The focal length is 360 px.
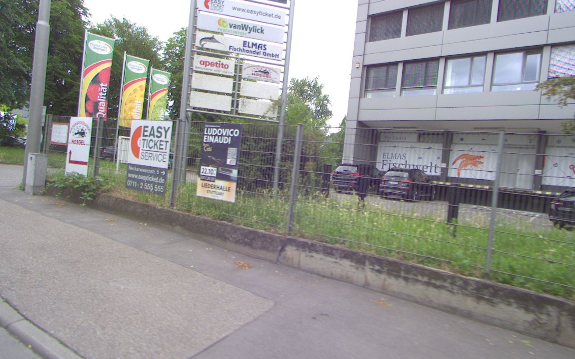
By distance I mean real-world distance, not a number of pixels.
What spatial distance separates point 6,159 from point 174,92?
22.1 metres

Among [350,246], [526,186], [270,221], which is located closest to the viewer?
[350,246]

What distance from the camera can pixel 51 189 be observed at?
8.38m

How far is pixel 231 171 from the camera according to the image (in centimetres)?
573

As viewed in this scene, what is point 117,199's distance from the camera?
7.02m

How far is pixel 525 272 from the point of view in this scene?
391 centimetres

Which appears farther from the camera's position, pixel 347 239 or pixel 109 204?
pixel 109 204

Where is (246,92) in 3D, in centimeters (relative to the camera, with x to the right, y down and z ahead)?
(-86, -176, 765)

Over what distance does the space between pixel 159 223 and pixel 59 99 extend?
3029 centimetres

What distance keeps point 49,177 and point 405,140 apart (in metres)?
21.0

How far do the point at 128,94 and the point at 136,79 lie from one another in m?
1.21

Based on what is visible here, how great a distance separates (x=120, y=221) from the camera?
6667mm

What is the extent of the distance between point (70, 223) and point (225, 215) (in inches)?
105

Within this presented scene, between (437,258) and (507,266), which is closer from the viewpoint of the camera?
(507,266)

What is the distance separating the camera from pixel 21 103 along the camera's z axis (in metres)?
34.1

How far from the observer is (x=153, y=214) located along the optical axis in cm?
645

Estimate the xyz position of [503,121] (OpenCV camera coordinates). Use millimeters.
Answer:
(11203, -2891, 18675)

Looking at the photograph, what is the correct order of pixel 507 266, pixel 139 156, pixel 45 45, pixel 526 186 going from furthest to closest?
pixel 526 186 → pixel 45 45 → pixel 139 156 → pixel 507 266

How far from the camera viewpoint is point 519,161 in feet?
66.5

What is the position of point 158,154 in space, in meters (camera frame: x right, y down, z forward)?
(-2.37, -0.44, 6.70)

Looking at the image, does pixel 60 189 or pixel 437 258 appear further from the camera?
pixel 60 189

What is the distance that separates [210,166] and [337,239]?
2.40m

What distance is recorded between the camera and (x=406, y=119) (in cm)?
2151
